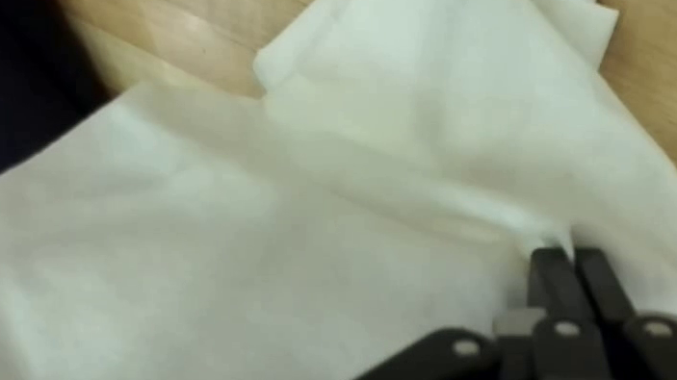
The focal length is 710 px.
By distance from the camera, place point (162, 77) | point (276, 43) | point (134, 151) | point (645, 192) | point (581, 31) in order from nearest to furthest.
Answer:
point (645, 192) → point (581, 31) → point (134, 151) → point (276, 43) → point (162, 77)

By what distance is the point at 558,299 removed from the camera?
135mm

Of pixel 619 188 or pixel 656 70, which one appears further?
pixel 656 70

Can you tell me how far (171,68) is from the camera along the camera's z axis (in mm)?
296

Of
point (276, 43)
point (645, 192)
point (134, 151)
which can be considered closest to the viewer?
point (645, 192)

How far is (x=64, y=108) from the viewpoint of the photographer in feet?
0.999

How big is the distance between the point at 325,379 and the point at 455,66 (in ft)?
0.307

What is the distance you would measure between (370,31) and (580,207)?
84 mm

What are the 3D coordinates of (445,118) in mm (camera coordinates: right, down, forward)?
(31, -21, 202)

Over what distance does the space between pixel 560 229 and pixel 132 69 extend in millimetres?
203

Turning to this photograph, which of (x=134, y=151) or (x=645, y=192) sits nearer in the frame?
(x=645, y=192)

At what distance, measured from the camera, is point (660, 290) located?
0.528ft

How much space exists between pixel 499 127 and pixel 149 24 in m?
0.156

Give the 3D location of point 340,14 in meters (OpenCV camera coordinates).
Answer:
(0.001, -0.054, 0.224)

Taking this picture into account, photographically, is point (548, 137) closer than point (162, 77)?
Yes

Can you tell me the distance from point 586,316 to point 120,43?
23.3cm

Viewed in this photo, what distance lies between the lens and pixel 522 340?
0.127m

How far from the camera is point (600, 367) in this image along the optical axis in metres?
0.108

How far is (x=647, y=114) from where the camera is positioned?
0.209 metres

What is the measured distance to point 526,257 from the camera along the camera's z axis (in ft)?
0.562

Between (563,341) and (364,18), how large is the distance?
0.424ft

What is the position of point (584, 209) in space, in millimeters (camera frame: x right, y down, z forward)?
(62, 5, 172)

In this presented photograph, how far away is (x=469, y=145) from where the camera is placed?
0.649ft
